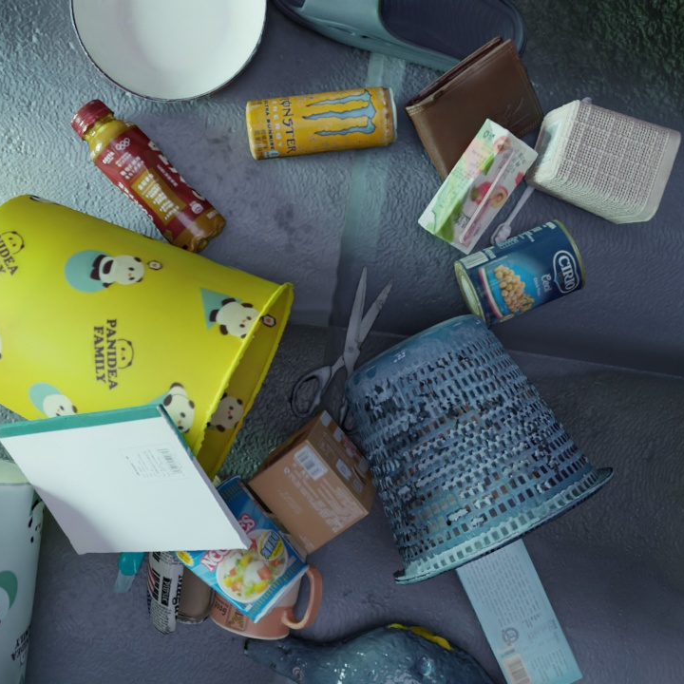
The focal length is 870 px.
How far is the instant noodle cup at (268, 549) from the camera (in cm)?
79.8
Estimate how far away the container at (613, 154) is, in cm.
85.4
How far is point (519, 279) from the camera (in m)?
0.835
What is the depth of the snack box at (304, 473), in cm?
86.1
